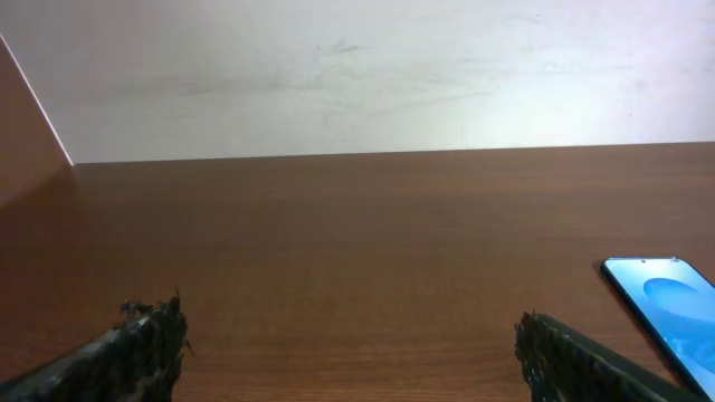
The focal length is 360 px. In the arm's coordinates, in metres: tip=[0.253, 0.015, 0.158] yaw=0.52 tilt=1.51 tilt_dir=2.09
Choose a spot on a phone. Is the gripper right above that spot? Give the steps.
Phone: pixel (666, 292)
Spot straight below the gripper: below the image
Offset right in the image ≈ 0.259 m
Offset up in the image ≈ 0.168 m
Image right, in the arm's axes = (cos(yaw), sin(yaw)) = (cos(0.52), sin(0.52)) = (0.868, 0.497)
Image up, in the arm's axes = (-sin(yaw), cos(yaw)) = (-0.497, 0.868)
Move = offset right × image right + offset up × image up = 0.259 × (0.868, 0.497) + 0.168 × (-0.497, 0.868) = (0.141, 0.275) m
New position = tip + move = (0.253, 0.015) + (0.141, 0.275) = (0.394, 0.290) m
Distance to move = √(0.141² + 0.275²) = 0.309 m
Lined up (within 0.02 m)? 0.309 ≥ 0.02, so no
